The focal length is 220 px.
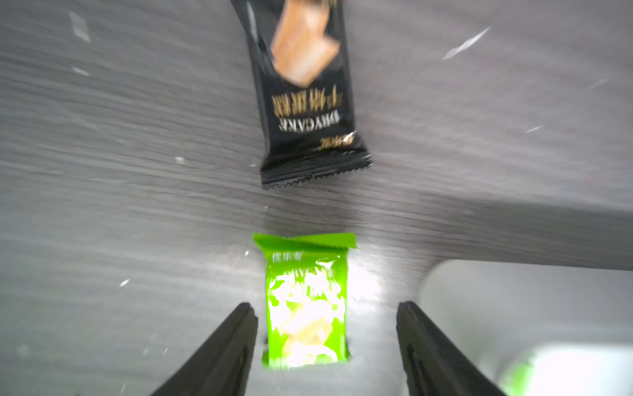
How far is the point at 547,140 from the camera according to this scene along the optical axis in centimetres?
12.8

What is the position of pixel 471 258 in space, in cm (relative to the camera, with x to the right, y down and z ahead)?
(9.4, 3.9, 13.7)

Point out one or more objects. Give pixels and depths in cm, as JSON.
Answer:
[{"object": "green packet", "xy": [307, 302], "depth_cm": 11.9}, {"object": "black packet", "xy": [305, 92], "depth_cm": 10.1}]

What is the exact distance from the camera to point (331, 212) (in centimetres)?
12.6

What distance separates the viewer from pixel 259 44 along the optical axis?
9.7cm

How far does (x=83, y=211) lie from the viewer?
0.114m

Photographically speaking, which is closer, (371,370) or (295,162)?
(295,162)

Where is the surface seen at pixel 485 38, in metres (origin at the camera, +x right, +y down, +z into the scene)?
(0.088, -0.076, 0.116)

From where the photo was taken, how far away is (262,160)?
0.386 feet

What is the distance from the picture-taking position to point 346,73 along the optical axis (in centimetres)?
10.2

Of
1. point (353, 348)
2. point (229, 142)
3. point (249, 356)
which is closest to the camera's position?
point (249, 356)

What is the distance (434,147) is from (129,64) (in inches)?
6.28

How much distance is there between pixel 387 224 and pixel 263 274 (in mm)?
77

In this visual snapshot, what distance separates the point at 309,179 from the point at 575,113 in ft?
0.518

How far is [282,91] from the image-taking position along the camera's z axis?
100 millimetres

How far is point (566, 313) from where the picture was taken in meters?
0.099

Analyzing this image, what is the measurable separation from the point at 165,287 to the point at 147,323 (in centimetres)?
2.4

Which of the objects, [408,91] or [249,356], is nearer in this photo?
[249,356]
